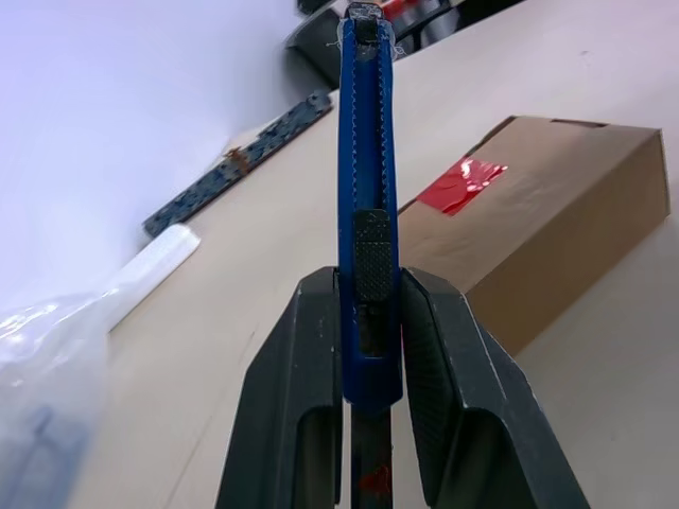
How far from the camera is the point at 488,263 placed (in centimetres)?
16.9

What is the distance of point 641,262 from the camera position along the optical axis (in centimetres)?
20.0

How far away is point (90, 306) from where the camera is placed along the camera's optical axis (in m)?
0.452

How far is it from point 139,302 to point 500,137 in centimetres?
48.6

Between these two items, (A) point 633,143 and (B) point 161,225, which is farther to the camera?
(B) point 161,225

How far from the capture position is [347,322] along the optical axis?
88mm

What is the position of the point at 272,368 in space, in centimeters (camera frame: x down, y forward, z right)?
(1.8, 6.5, -1.0)

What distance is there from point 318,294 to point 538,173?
0.163 meters

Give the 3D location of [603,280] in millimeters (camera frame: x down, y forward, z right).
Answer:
(12, 198, 126)

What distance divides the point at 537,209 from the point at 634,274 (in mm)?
65

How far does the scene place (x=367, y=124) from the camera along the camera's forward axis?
4.13 inches

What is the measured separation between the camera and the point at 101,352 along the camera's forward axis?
423 millimetres

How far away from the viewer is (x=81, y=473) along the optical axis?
1.137 ft

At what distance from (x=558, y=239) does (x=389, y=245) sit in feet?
0.380

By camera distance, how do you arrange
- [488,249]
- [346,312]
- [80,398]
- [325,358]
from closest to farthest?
[325,358], [346,312], [488,249], [80,398]

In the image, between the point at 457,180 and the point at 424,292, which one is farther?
the point at 457,180

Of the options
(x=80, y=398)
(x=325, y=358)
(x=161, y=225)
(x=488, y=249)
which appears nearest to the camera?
(x=325, y=358)

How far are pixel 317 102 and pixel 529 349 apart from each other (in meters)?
0.614

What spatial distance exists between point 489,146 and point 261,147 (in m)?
0.538

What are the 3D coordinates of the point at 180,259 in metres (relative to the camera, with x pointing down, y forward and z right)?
(0.006, 0.581, -0.219)

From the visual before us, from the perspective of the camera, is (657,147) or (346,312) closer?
(346,312)

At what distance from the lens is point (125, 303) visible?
489 millimetres

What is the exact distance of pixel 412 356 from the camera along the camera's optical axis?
0.265 ft
